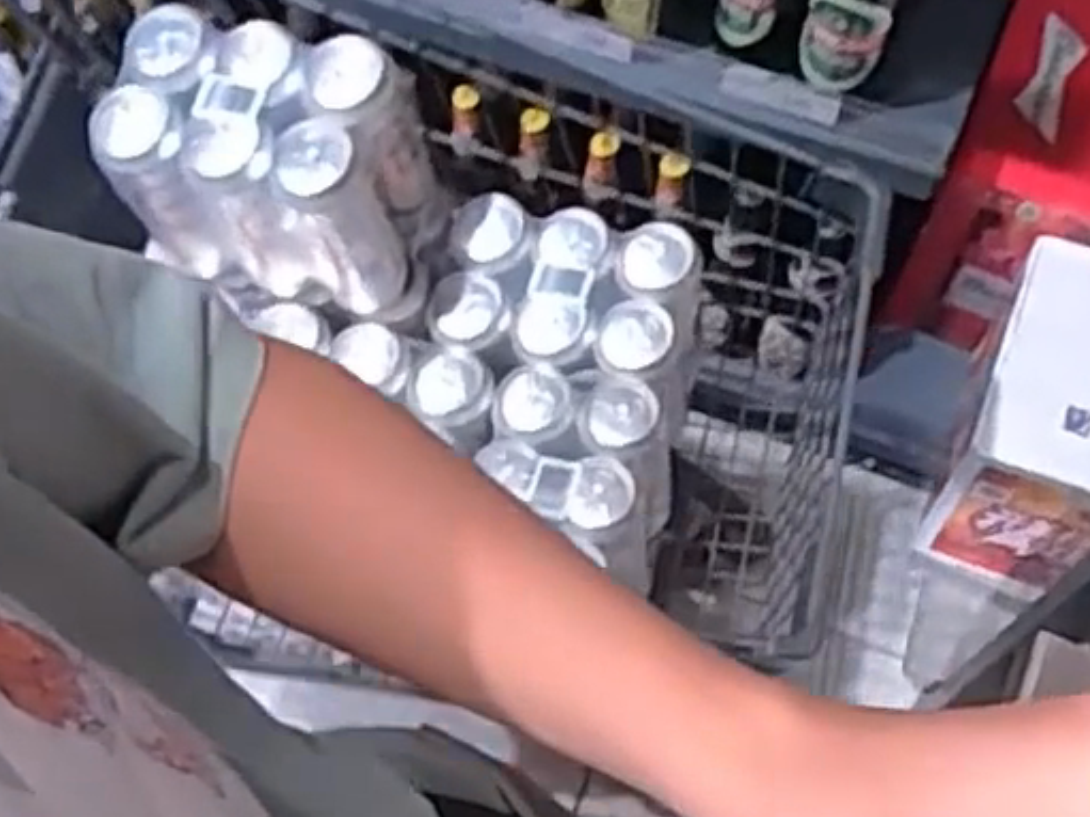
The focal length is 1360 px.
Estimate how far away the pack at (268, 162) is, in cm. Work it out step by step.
Edges: (94, 162), (433, 164)
Physical span ≈ 24.3 cm
Span in the image = sqrt((433 - 94)^2 + (164 - 162)^2) = 339 px
Distance from the camera = focal length * physical span / span in the image = 1360 * 24.3 / 339 = 97.5 cm
